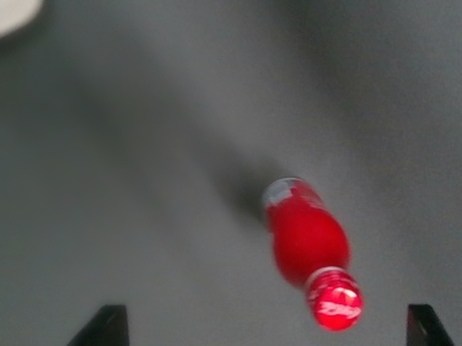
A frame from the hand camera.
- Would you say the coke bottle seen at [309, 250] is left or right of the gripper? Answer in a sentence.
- The answer is right.
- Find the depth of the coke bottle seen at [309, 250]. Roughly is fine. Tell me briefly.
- Maybe 28 cm.
